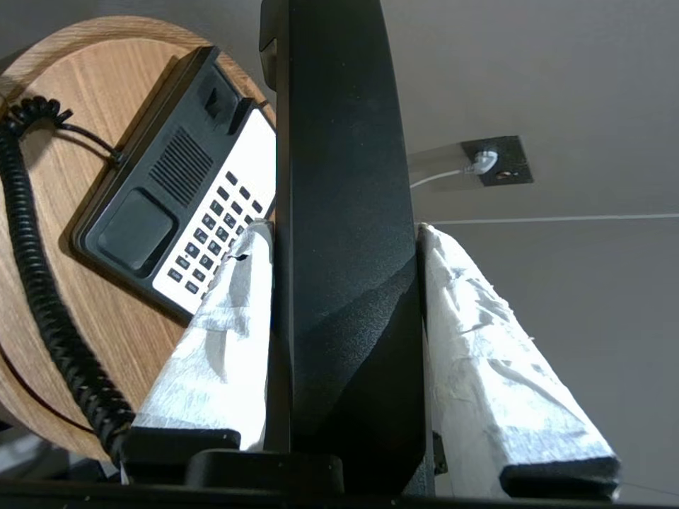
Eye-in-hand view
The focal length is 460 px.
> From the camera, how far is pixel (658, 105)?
The depth is 65.1 centimetres.
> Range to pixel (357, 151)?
The camera is 12.0 centimetres from pixel (357, 151).
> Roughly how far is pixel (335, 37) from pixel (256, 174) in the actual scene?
~34.6 centimetres
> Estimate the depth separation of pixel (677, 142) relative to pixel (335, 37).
About 58.9 centimetres further away.
